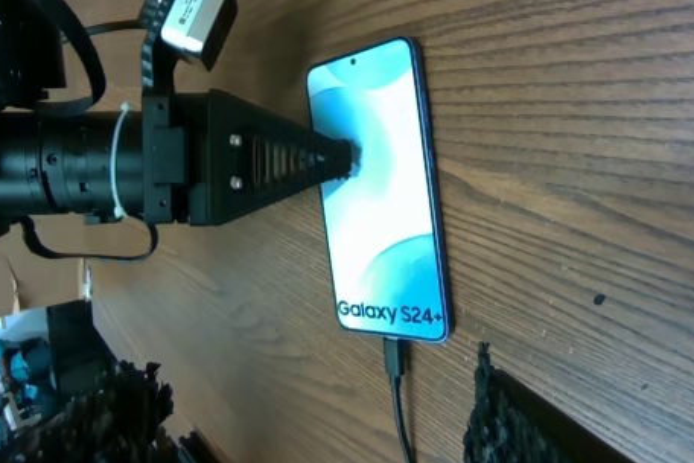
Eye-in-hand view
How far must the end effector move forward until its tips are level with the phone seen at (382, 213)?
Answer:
17.6 centimeters.
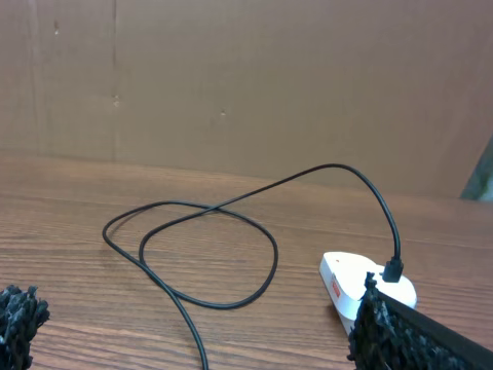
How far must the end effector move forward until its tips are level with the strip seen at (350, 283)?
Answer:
16.9 centimeters.
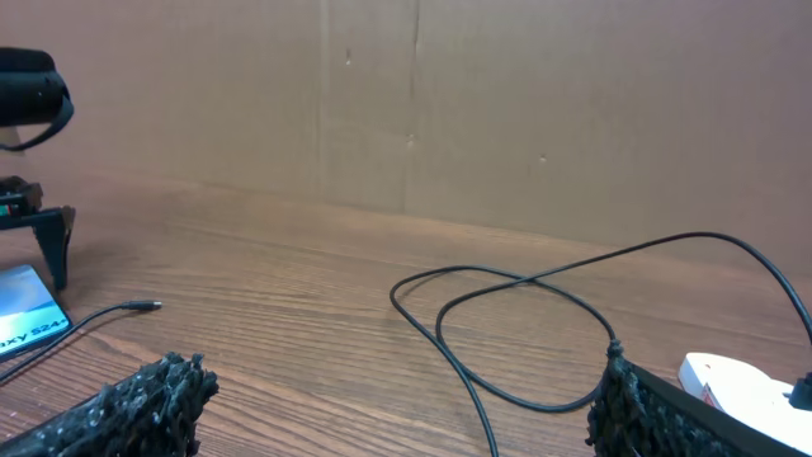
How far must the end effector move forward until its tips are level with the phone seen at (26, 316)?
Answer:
23.2 centimeters.
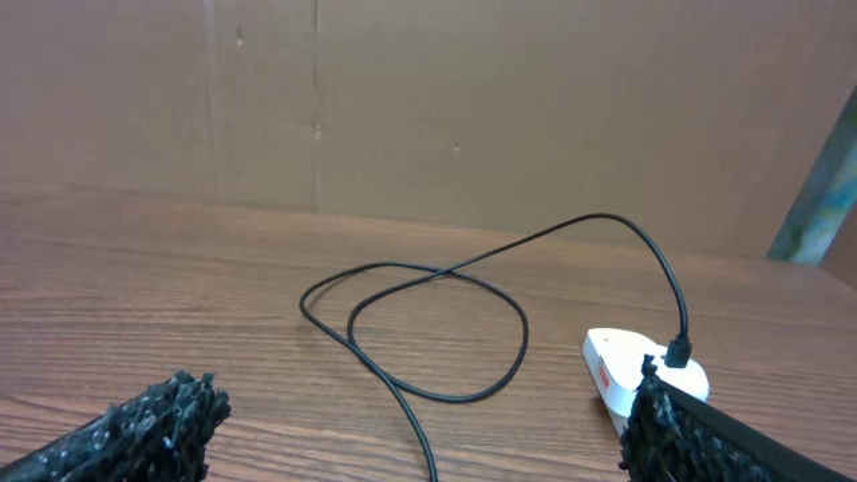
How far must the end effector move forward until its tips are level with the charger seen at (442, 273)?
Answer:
37.1 centimeters.
